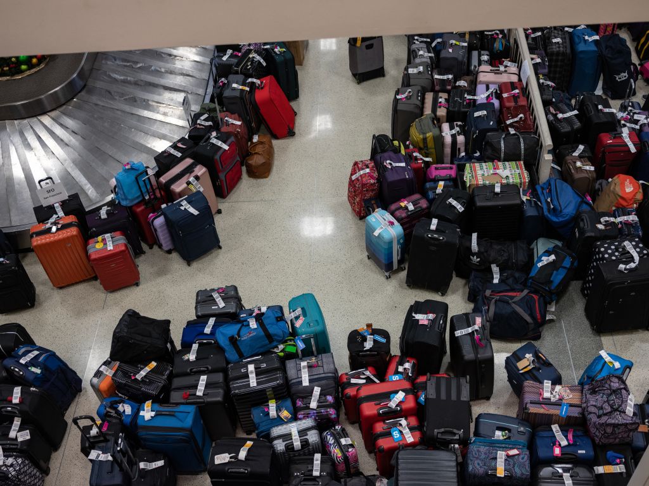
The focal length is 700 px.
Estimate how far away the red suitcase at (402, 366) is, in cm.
597.3
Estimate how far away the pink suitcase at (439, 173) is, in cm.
738.3
